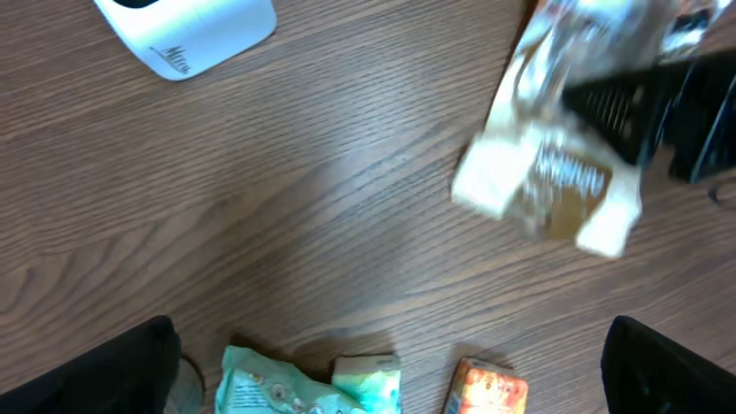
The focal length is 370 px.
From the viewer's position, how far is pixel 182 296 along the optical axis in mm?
283

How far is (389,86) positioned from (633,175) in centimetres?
20.5

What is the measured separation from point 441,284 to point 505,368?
0.091 meters

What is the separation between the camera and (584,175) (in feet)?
0.970

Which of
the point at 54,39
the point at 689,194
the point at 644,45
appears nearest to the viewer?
the point at 54,39

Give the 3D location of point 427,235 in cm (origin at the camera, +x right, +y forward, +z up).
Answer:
(4.6, 30.1, -2.2)

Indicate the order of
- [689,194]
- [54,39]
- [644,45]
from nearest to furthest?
[54,39], [644,45], [689,194]

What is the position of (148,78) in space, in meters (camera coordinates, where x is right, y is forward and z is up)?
(-0.160, 0.269, 0.094)

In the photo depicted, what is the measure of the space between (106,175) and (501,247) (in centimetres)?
30.9

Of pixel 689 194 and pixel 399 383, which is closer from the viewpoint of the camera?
pixel 399 383

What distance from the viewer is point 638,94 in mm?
230

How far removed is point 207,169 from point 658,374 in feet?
0.915

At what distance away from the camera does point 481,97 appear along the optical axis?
0.296 meters

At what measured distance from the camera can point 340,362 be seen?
291mm

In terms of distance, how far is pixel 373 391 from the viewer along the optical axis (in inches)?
10.70

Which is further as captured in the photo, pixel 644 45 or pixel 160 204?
pixel 644 45

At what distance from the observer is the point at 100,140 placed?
0.269 meters

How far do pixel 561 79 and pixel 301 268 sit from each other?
25.1 cm

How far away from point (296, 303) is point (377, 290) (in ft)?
0.214

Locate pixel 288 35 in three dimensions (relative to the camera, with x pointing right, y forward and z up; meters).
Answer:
(-0.061, 0.277, 0.129)

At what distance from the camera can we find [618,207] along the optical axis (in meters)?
0.297

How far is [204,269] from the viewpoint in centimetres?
28.4

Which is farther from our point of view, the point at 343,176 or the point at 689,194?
the point at 689,194
